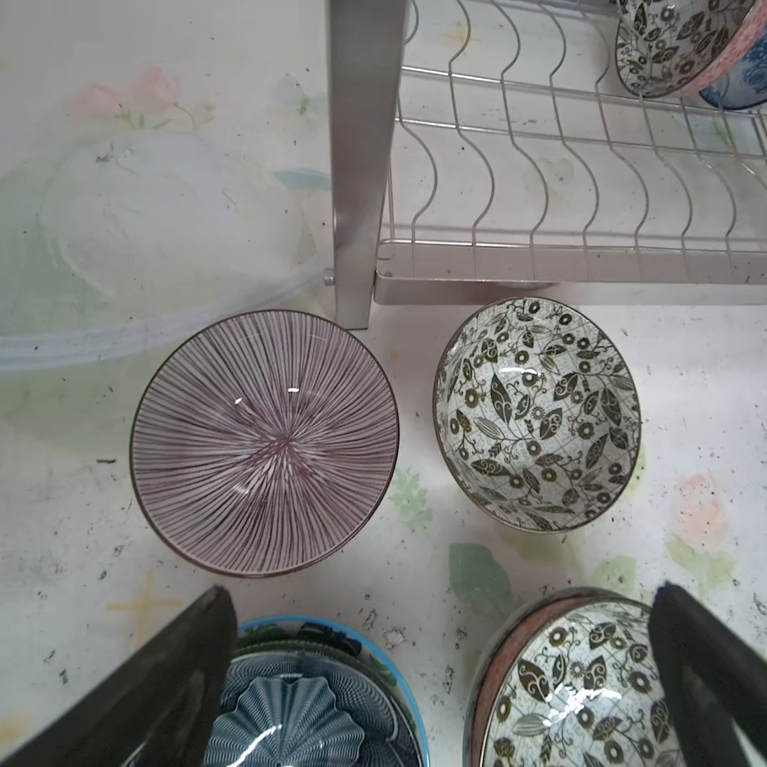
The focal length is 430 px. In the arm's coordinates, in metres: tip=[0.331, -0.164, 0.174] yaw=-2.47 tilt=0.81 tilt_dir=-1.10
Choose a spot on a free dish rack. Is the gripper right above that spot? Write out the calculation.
Free dish rack: at (519, 179)
Going straight down, the gripper lands at: (381, 561)
Error right in the picture: about 0.095 m
Error up in the picture: about 0.256 m
Picture right, in the arm's axes = (cos(yaw), sin(yaw)) = (cos(-2.47), sin(-2.47)) = (-0.783, -0.622)
Picture up, in the arm's axes = (-sin(yaw), cos(yaw)) = (0.622, -0.783)
Move = error right * picture right + error up * picture up = 0.095 * (-0.783, -0.622) + 0.256 * (0.622, -0.783) = (0.085, -0.260) m
Goal = tip + move = (0.331, -0.164) + (0.085, -0.260) = (0.416, -0.424) m
Length of the move = sqrt(0.085^2 + (-0.260)^2) = 0.274 m
Lined up (within 0.02 m)? 0.274 >= 0.02, so no
